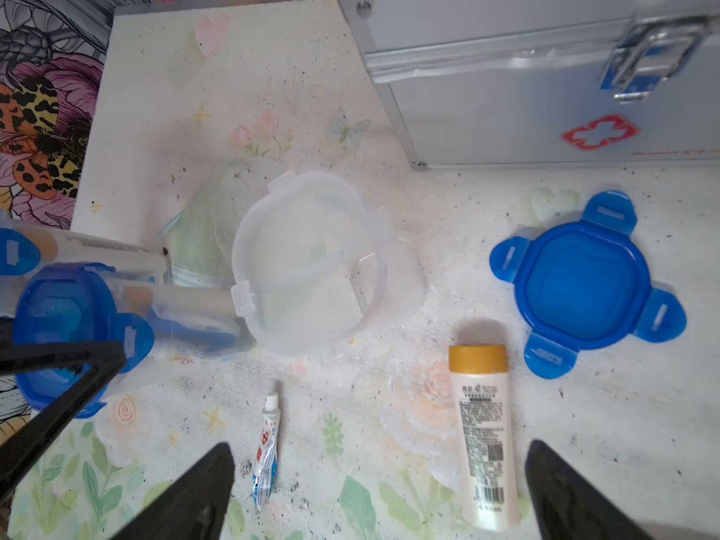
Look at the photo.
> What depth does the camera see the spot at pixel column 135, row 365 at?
around 0.201m
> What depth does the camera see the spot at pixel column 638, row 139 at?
around 0.183m
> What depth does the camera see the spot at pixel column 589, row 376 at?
around 0.212m
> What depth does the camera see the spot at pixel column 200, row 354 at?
around 0.271m
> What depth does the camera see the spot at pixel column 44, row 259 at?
around 0.262m
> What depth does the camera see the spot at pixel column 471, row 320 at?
around 0.246m
